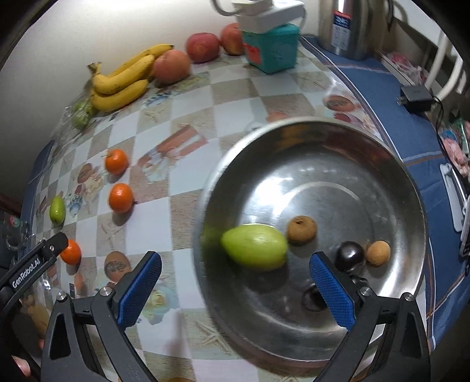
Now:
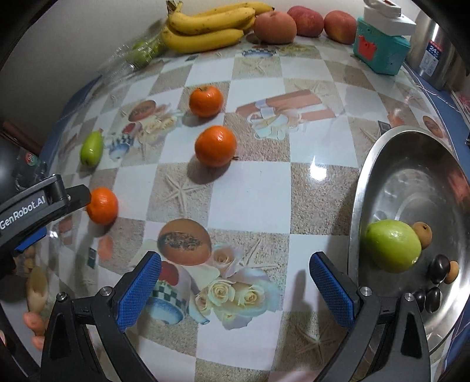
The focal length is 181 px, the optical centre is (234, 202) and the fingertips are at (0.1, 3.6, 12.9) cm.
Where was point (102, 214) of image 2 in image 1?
[72, 257]
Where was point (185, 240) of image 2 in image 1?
[117, 265]
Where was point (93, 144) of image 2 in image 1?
[57, 207]
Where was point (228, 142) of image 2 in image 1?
[124, 194]
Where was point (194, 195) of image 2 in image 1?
[117, 234]
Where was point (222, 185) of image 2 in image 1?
[131, 224]
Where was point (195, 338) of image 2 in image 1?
[137, 334]
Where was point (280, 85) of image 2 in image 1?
[167, 129]
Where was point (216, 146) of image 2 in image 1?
[118, 199]
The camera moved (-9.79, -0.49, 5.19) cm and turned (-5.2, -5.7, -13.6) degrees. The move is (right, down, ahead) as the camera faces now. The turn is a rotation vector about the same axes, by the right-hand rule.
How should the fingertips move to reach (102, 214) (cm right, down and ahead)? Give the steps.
Match in image 1: (72, 257)
Lens distortion: too large to triangulate
Depth ≈ 14.8 cm
Right of the camera ≈ -13.3 cm
Down from the camera ≈ 1.3 cm
Offset = (right, down, depth) − fingertips = (-13.3, 1.3, 14.8) − (0.1, 3.6, 12.9) = (-13.4, -2.3, 1.9) cm
Between the fingers? no
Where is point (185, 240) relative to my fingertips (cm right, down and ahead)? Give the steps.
Match in image 1: (117, 265)
Lens distortion: too large to triangulate
Depth ≈ 14.9 cm
Right of the camera ≈ -4.2 cm
Down from the camera ≈ 3.3 cm
Offset = (right, down, depth) − fingertips = (-4.2, 3.3, 14.9) − (0.1, 3.6, 12.9) = (-4.3, -0.3, 2.0) cm
Between the fingers? no
